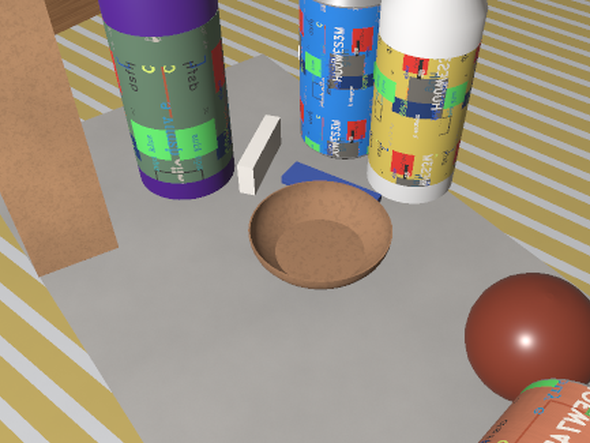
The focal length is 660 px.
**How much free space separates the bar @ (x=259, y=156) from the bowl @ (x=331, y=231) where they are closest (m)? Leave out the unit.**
0.031

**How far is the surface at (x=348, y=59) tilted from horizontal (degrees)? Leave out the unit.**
90

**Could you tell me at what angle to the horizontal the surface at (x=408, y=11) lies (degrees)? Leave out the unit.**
64

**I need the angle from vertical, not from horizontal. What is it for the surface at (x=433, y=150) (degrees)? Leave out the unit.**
0

